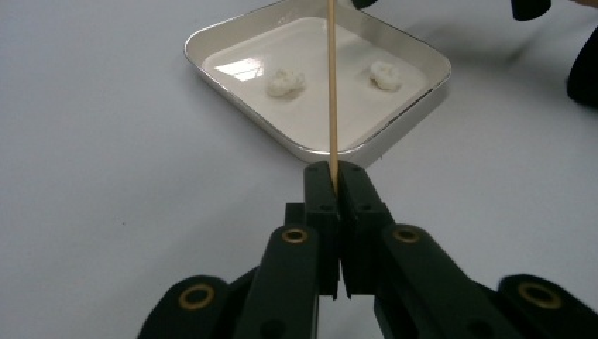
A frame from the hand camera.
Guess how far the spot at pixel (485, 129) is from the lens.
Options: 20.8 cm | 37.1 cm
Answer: 20.8 cm
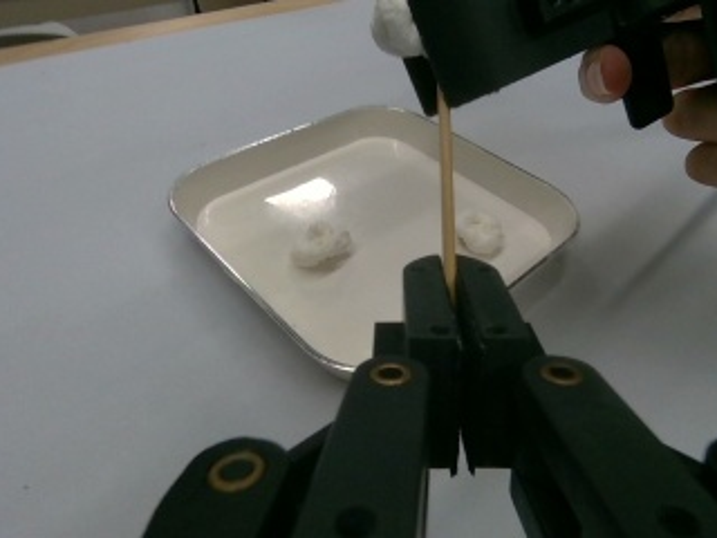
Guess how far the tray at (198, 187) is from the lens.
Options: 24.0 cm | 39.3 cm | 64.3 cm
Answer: 24.0 cm
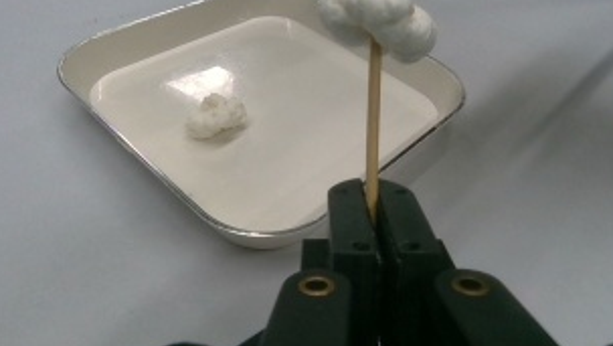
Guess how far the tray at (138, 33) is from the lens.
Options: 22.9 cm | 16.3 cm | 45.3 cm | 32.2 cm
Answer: 22.9 cm
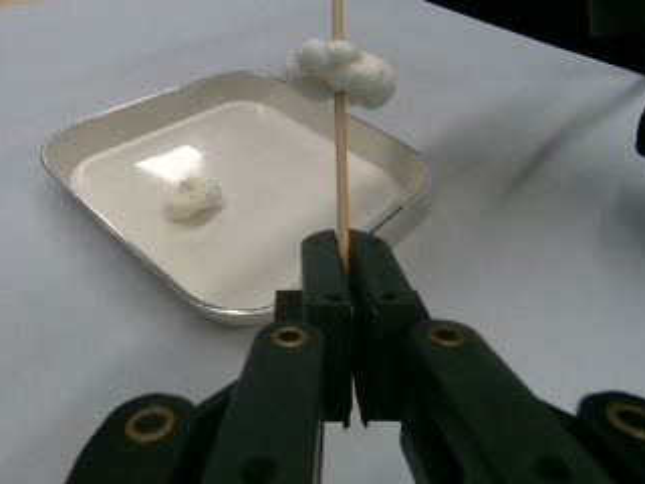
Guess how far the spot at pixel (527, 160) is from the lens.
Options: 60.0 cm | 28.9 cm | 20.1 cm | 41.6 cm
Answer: 28.9 cm
